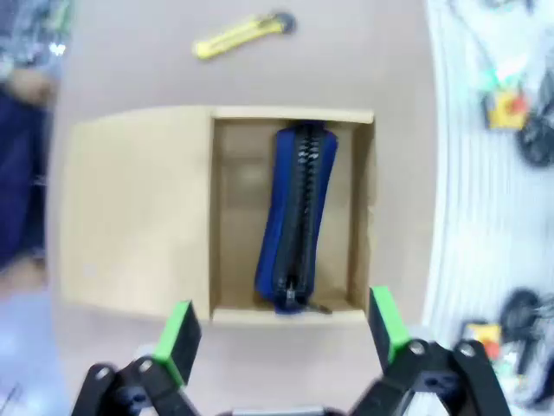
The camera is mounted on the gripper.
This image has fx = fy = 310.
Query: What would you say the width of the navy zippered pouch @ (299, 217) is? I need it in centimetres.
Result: roughly 6 centimetres
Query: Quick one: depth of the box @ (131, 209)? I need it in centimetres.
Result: roughly 33 centimetres
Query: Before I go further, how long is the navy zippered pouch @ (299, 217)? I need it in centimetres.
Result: roughly 21 centimetres
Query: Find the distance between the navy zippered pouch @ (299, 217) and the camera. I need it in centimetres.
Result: roughly 32 centimetres
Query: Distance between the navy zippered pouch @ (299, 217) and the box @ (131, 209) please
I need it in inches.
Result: roughly 7 inches
